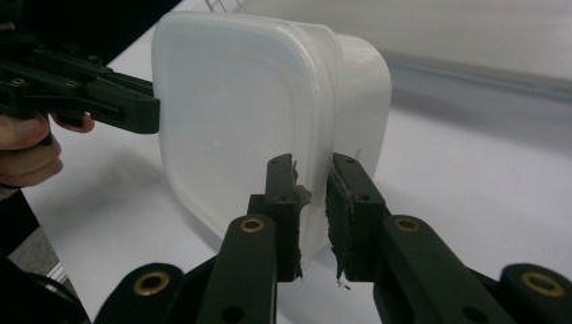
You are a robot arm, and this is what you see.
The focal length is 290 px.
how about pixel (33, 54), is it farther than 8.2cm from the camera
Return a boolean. True
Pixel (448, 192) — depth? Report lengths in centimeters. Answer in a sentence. The range from the camera to pixel (448, 192) is 18.0cm.
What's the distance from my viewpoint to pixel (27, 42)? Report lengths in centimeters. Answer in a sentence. The z-distance from the camera to pixel (27, 42) is 18.6cm.
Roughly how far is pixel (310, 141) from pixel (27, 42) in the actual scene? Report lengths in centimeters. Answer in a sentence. Taking depth into account, pixel (310, 141) and pixel (27, 42) are 20.5cm apart.
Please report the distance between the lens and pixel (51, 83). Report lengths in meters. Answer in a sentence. Pixel (51, 83) lies at roughly 0.164m from the camera.
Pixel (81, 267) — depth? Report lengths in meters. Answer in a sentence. The camera is separated from pixel (81, 267) by 0.243m.
